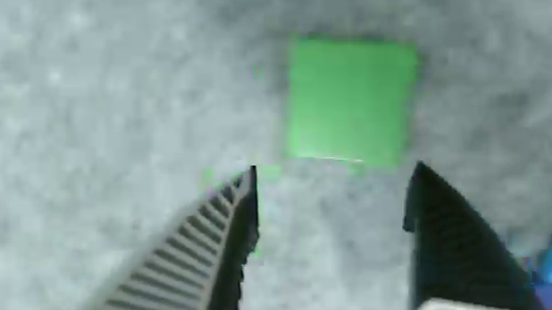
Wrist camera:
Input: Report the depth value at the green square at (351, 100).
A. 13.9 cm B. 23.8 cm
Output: A
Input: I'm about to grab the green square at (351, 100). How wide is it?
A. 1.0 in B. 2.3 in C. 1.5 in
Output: C
